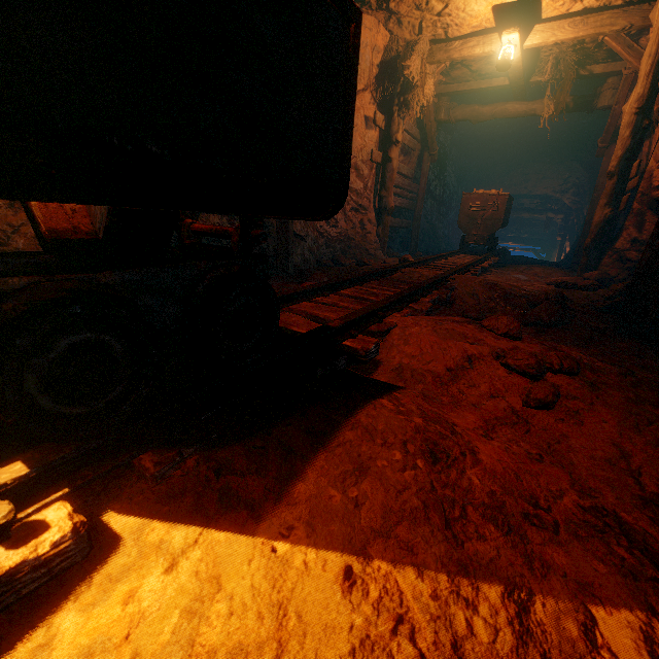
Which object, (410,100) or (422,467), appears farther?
(410,100)

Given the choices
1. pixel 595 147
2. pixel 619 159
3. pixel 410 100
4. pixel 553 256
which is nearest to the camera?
pixel 619 159

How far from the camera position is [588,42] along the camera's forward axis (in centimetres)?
644

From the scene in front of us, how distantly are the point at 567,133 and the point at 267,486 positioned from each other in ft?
50.4

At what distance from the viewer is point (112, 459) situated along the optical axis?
0.91 metres

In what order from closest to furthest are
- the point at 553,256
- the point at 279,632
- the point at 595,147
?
the point at 279,632 → the point at 595,147 → the point at 553,256

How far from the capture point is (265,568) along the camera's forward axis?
0.76 m

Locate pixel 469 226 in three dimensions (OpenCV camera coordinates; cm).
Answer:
(340, -252, 802)

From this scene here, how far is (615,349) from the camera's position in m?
2.68

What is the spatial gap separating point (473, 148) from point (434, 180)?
3.01m

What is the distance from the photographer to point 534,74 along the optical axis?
7379 millimetres

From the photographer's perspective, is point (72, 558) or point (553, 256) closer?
point (72, 558)

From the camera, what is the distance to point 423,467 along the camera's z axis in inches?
43.8

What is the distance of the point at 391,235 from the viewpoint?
34.8 ft

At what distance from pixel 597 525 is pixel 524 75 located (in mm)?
9222

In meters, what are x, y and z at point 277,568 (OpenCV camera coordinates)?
(-0.12, 0.56, 0.77)

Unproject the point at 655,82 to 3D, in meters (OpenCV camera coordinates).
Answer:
(4.93, -3.73, 4.98)

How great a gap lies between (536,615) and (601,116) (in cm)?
1415

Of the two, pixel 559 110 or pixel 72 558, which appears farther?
pixel 559 110

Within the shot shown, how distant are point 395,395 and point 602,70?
9436 mm

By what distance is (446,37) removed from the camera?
262 inches

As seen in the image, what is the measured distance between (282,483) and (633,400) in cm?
194

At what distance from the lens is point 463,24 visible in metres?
6.18
